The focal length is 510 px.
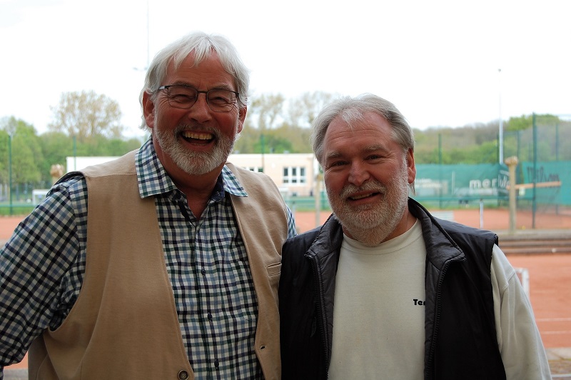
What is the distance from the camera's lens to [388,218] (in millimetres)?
2035

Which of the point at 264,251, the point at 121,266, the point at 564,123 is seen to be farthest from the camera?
the point at 564,123

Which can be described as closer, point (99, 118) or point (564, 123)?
point (564, 123)

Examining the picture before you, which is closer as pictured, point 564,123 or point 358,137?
point 358,137

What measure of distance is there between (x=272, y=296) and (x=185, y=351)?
1.42 ft

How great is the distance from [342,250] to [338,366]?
48cm

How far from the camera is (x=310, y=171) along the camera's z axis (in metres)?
33.2

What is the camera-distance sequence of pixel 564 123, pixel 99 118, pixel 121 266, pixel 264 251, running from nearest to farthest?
pixel 121 266
pixel 264 251
pixel 564 123
pixel 99 118

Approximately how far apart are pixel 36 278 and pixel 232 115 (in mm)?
955

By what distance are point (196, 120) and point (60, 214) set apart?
616mm

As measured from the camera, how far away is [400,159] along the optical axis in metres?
2.12

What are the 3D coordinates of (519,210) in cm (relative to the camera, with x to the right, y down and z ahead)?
(865, 75, 1886)

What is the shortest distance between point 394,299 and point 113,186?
3.81ft

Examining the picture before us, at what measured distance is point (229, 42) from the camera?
2.16 metres

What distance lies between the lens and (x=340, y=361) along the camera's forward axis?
193 cm

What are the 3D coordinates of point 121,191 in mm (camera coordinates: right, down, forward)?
(-631, 4, 1967)

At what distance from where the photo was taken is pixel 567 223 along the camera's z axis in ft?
59.1

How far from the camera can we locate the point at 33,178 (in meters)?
21.2

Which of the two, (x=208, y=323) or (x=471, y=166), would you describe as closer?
(x=208, y=323)

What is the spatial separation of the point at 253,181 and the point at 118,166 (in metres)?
0.67

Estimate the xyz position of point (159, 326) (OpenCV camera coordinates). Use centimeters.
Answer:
(-45, 49, 183)

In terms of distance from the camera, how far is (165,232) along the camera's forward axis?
198cm

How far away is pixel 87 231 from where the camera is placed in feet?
6.03
